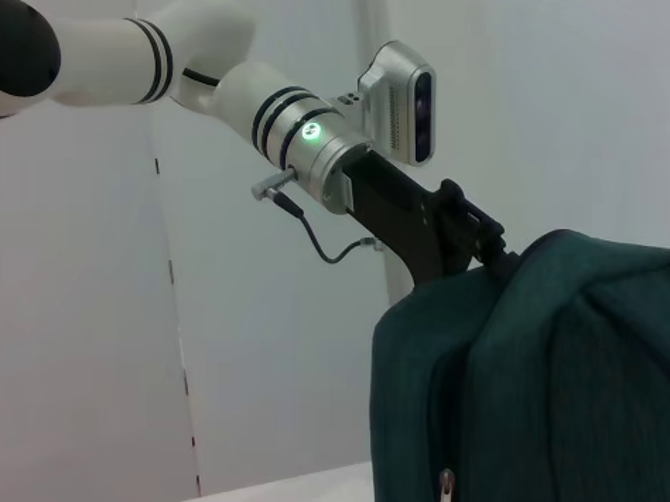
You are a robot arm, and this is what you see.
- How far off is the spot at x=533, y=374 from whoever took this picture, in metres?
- 0.401 metres
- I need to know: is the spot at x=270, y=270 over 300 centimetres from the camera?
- no
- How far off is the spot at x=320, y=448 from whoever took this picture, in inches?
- 56.7 inches
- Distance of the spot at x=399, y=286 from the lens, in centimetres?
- 141.7 centimetres
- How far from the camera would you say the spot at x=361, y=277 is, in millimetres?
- 1415 millimetres
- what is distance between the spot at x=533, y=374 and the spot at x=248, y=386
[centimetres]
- 108.5 centimetres
